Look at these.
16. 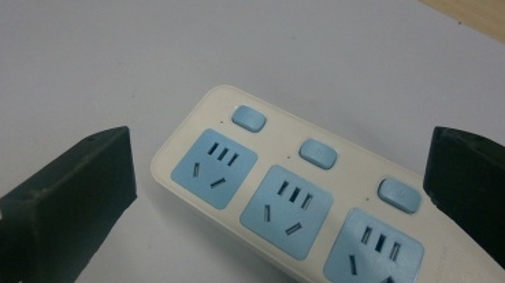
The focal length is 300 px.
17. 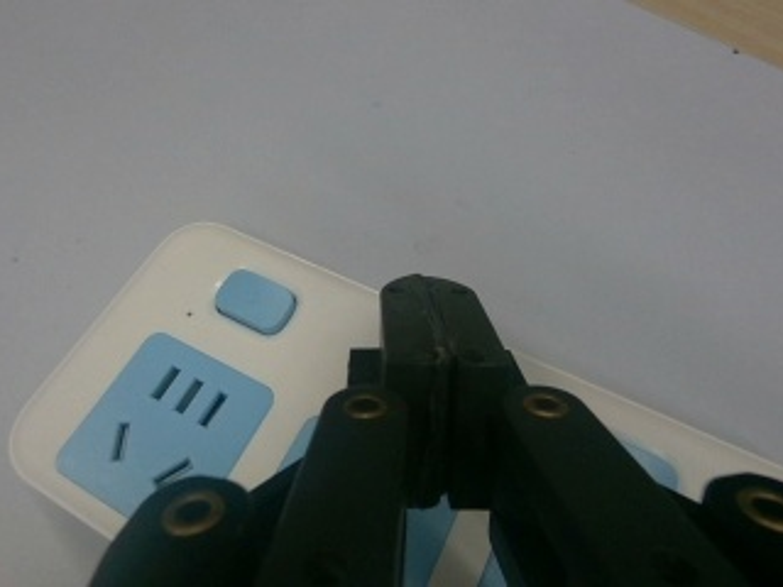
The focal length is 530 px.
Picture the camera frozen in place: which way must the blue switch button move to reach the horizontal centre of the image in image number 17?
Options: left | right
right
